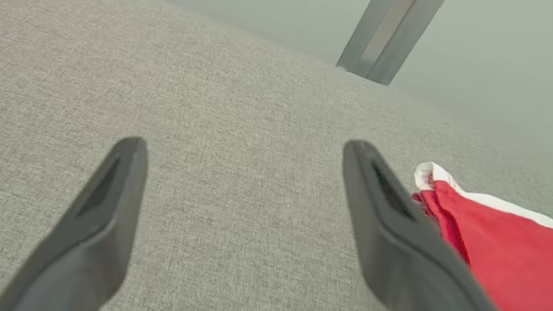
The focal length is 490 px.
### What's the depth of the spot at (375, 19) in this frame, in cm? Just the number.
76

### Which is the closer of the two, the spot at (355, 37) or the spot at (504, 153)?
spot at (504, 153)

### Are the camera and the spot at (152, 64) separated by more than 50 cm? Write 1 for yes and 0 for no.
0

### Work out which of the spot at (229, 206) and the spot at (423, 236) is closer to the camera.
spot at (423, 236)

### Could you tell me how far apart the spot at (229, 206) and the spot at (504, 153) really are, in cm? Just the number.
32

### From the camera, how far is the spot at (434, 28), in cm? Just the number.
76

